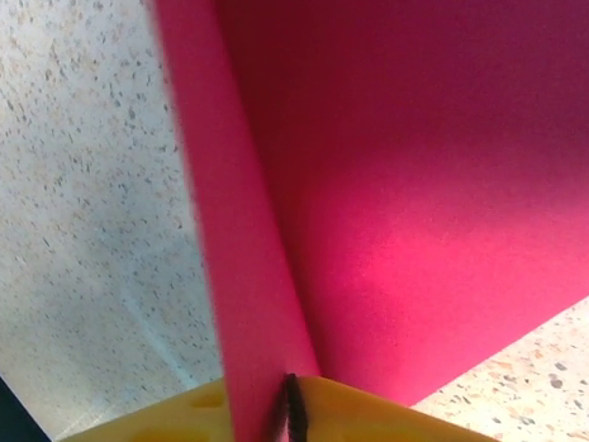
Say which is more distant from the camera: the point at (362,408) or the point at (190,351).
the point at (190,351)
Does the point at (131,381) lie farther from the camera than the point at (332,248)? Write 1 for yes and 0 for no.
1
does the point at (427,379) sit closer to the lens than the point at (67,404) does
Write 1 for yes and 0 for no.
1
